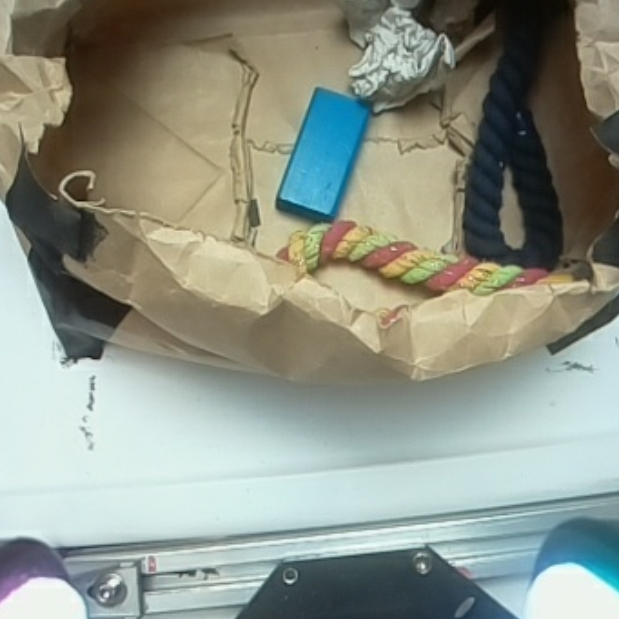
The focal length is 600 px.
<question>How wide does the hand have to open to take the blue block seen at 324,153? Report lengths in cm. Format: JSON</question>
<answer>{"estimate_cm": 3.0}</answer>
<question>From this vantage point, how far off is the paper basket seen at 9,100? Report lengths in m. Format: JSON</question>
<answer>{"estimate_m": 0.201}</answer>
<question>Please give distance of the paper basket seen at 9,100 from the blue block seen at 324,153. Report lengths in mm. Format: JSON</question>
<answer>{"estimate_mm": 143}</answer>
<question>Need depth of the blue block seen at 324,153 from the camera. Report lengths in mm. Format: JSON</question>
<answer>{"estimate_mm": 287}</answer>
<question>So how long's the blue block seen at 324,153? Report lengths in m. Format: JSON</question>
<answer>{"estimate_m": 0.064}</answer>
